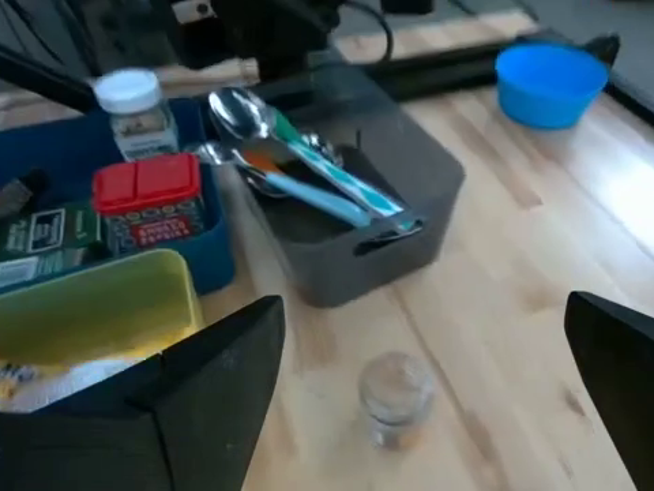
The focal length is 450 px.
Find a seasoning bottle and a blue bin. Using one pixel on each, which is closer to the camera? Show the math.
Seasoning bottle: at (128, 93), depth ≈ 33.1 cm
Blue bin: at (552, 77), depth ≈ 52.0 cm
Depths: 33.1 < 52.0
Closer: seasoning bottle
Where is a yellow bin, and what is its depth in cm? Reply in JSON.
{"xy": [113, 311], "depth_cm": 29.3}
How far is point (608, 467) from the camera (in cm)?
26.1
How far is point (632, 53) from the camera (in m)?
2.410
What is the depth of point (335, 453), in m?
0.264
